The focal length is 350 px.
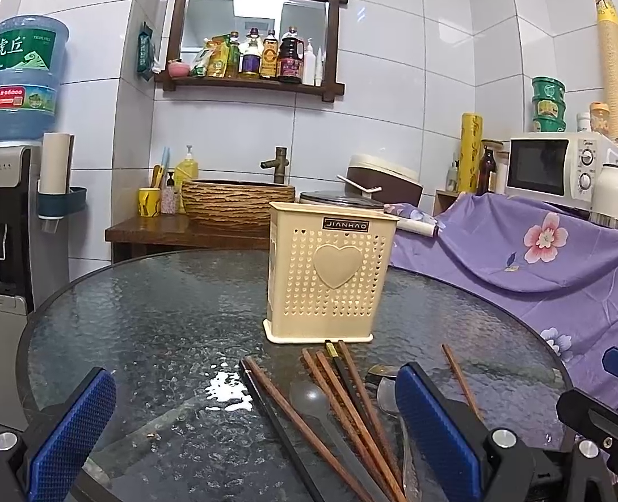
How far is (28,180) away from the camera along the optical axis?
668mm

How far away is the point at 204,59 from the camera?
1195 mm

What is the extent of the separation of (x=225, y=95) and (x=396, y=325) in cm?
121.6

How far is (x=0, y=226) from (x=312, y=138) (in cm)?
120.5

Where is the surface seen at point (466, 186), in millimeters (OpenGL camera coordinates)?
(689, 281, -1389)

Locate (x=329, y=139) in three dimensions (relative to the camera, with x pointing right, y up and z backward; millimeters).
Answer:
(99, 476, -1439)

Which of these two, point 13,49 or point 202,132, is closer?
point 13,49

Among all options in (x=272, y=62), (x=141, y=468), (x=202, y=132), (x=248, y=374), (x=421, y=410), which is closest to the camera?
(x=421, y=410)

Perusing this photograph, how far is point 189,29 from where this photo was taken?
4.048 ft

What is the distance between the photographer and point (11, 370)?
72.7 centimetres

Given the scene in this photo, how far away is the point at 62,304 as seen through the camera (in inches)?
15.48

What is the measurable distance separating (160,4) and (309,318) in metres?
1.45

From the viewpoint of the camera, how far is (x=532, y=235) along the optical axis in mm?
919

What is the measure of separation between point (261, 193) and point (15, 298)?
78.9 centimetres

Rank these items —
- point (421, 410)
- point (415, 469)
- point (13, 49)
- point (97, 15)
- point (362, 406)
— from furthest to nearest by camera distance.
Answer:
point (97, 15) > point (13, 49) > point (362, 406) > point (415, 469) > point (421, 410)

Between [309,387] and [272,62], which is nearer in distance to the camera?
[309,387]

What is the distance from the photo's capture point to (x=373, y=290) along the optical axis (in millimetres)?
409

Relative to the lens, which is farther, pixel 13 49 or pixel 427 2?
pixel 427 2

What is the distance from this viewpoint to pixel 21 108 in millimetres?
652

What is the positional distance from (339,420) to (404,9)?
175.8 cm

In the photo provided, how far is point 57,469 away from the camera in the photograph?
5.5 cm

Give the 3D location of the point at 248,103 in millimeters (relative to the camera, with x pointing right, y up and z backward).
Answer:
(-236, 619, -1349)

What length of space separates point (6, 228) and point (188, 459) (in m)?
0.88
